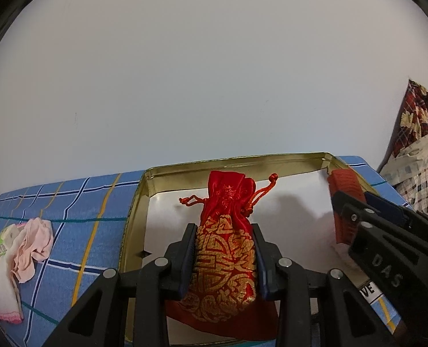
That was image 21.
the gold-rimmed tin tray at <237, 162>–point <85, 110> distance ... 11 inches
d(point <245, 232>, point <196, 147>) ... 9 inches
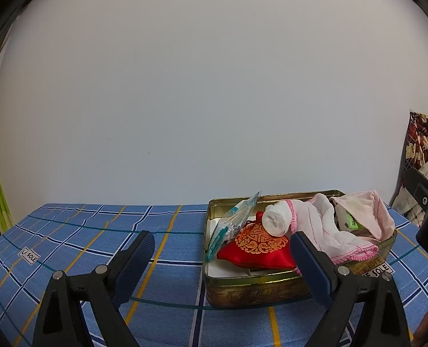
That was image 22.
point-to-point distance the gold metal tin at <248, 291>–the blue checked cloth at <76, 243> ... 13 inches
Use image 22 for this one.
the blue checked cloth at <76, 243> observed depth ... 10 inches
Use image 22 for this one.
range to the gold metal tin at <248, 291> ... 6 inches
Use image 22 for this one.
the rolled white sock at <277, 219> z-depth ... 8 inches
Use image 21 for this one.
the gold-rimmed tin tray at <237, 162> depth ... 10 inches
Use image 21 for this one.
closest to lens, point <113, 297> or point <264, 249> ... point <113, 297>
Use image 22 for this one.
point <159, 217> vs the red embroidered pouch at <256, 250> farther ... point <159, 217>
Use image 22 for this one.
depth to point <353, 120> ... 14 inches
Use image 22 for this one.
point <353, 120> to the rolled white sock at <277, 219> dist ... 15 inches
